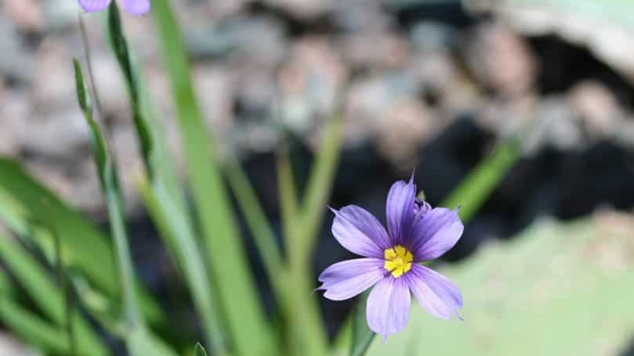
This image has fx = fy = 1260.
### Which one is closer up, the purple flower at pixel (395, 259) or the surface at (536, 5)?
the purple flower at pixel (395, 259)

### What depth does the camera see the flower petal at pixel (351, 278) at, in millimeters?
154 millimetres

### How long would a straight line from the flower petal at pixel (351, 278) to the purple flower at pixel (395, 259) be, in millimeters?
6 millimetres

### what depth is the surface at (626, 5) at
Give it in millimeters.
206 millimetres

